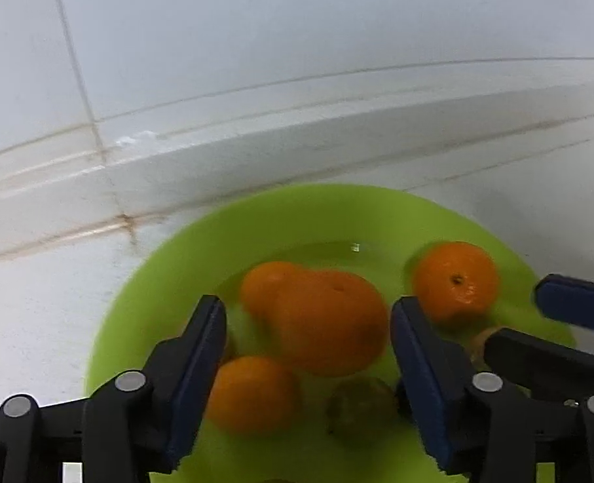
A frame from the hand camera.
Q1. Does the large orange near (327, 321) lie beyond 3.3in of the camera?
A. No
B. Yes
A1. B

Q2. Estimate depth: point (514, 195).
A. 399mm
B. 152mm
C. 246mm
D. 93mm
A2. C

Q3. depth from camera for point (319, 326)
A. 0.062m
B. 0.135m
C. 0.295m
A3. B

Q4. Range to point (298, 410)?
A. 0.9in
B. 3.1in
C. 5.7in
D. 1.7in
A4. C

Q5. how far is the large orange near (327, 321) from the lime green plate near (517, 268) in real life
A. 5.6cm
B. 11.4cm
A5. B

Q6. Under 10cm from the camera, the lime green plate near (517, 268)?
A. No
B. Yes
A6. A

